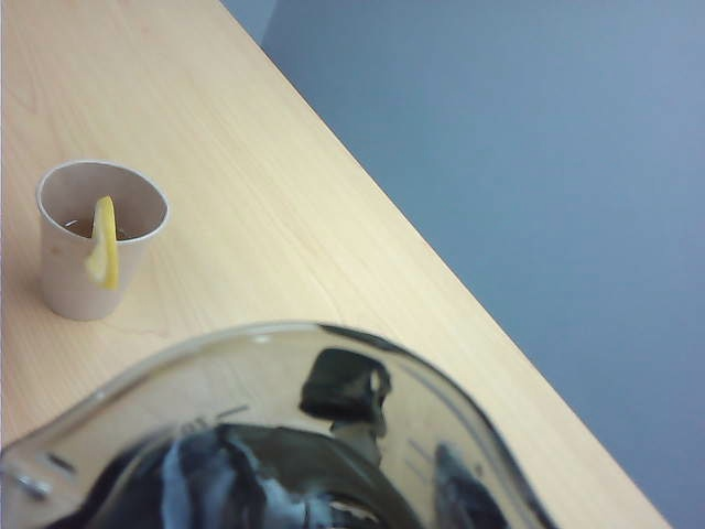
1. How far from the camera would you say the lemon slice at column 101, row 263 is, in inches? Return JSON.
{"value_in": 11.0}
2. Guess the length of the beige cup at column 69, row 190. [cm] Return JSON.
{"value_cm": 10.8}
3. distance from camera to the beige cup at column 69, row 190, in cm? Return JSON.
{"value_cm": 32.6}
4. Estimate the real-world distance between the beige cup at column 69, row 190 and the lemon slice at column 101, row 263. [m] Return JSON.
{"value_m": 0.081}
